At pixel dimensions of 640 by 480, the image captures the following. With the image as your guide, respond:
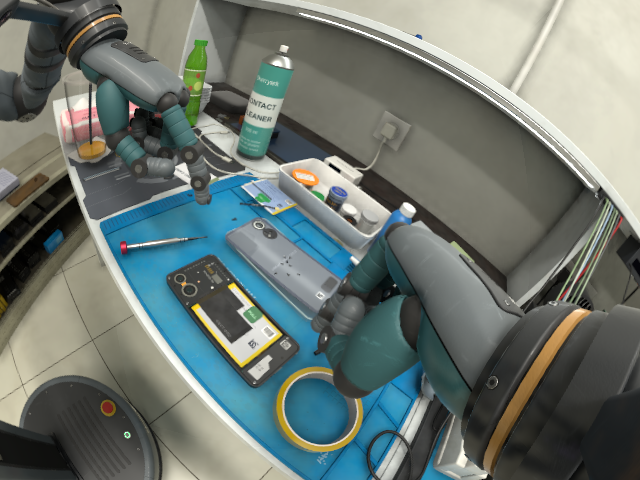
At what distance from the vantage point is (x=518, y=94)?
44.4 centimetres

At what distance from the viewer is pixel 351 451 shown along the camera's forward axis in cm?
21.2

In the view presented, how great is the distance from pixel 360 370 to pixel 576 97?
743mm

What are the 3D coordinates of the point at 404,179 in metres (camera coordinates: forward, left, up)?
(0.709, -0.236, 0.169)

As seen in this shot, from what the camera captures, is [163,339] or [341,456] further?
[163,339]

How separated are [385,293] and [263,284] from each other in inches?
7.37

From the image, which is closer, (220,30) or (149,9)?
(220,30)

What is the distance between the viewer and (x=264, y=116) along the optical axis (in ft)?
1.54

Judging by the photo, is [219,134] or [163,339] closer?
[163,339]

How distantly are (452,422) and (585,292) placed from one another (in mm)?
444

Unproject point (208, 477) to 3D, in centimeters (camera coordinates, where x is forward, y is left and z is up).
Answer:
(57.2, 36.2, -77.1)

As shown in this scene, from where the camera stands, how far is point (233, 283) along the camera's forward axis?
0.30m

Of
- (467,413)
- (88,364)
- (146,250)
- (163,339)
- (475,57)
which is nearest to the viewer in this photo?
(467,413)

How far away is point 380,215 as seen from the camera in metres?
0.51

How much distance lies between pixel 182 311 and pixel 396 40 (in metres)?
0.54

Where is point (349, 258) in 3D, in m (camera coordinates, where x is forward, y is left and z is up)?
(0.421, -0.047, -0.029)

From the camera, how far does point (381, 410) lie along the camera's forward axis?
0.842 ft

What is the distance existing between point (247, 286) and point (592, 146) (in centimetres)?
79.2

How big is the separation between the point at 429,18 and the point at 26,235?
4.913 ft

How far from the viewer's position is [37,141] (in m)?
0.71

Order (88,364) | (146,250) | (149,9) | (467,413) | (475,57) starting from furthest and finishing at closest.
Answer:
1. (149,9)
2. (88,364)
3. (475,57)
4. (146,250)
5. (467,413)

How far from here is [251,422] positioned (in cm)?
20.5

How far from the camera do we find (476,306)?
7.3 cm
